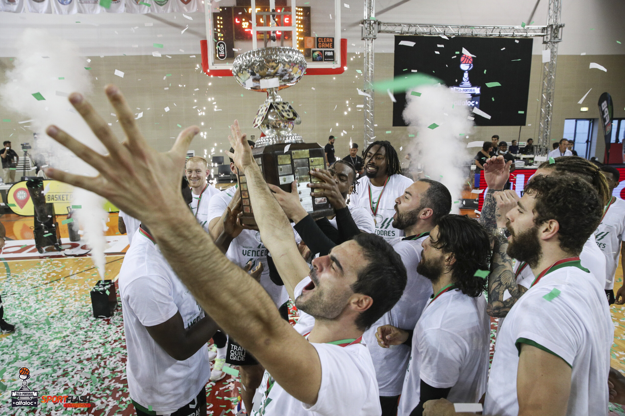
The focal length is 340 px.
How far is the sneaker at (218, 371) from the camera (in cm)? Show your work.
Opposite edges: (220, 358), (216, 381)
Real size parallel to the image plane ≈ 20.4 cm
Size in the image = sqrt((220 - 216)^2 + (381 - 358)^2) = 23 px
Depth = focal length * real size / size in the image = 340 * 20.4 / 23 = 301.6 cm
